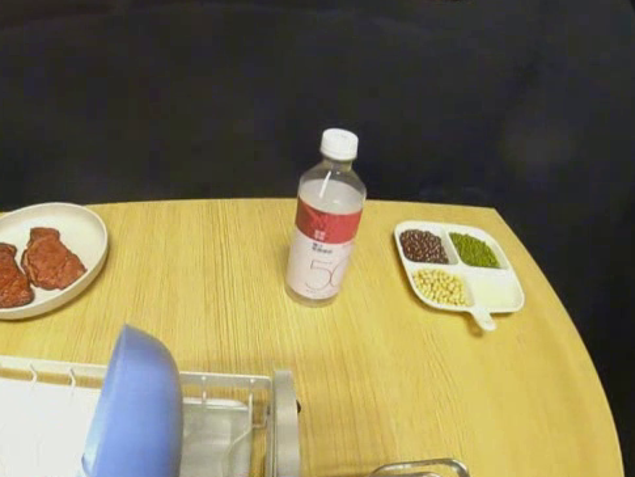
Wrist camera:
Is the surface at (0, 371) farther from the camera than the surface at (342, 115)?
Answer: No
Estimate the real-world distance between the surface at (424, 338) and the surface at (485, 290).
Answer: 4.2 inches
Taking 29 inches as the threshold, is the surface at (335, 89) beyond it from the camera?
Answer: No
